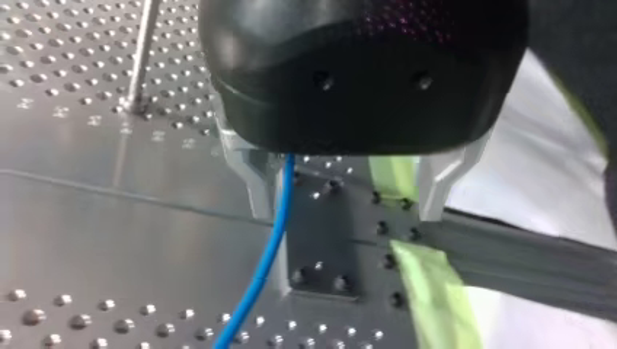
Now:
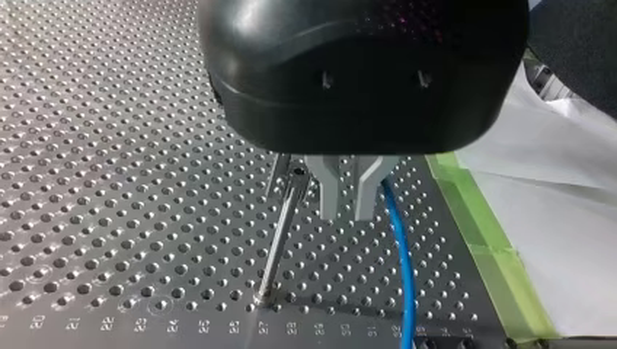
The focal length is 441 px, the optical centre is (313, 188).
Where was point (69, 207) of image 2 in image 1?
out of view
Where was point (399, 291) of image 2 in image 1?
hidden
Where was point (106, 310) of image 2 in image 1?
out of view
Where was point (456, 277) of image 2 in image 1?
hidden
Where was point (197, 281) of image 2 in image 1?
[64, 75]
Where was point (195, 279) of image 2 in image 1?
[62, 73]
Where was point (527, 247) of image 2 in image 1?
hidden
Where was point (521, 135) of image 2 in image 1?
hidden
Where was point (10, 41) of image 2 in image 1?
out of view
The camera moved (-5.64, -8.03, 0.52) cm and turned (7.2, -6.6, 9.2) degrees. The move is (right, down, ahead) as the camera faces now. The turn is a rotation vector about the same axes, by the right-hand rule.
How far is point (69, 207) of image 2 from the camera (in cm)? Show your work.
Same point in image 1: out of view, so can't triangulate
Estimated depth ≈ 34.1 cm
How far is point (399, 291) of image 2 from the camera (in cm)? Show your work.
Same point in image 1: hidden, so can't triangulate
Estimated depth ≈ 35.8 cm
